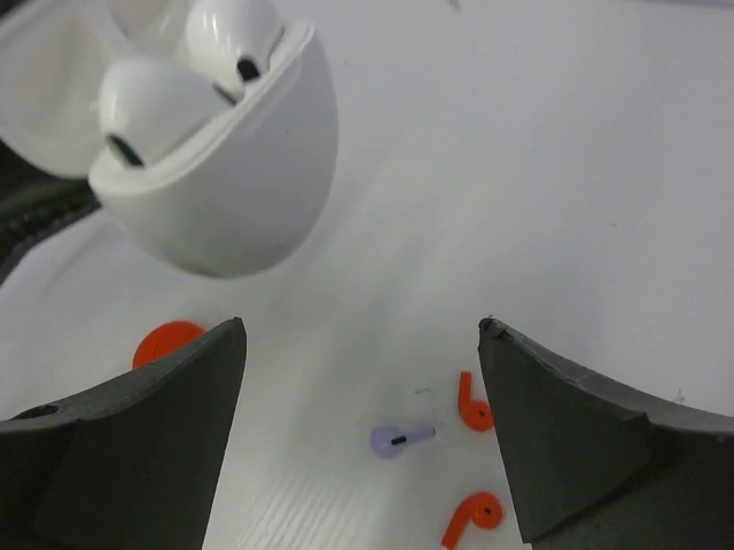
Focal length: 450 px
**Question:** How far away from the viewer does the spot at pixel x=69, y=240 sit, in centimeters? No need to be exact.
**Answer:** I'd estimate 36 centimeters.

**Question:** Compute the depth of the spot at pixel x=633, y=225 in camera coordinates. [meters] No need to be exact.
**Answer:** Roughly 0.27 meters from the viewpoint.

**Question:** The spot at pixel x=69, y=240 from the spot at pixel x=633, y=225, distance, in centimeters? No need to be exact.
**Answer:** They're about 42 centimeters apart.

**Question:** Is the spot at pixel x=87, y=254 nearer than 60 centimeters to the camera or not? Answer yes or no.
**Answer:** Yes.

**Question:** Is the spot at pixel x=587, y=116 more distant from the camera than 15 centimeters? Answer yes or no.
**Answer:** Yes.

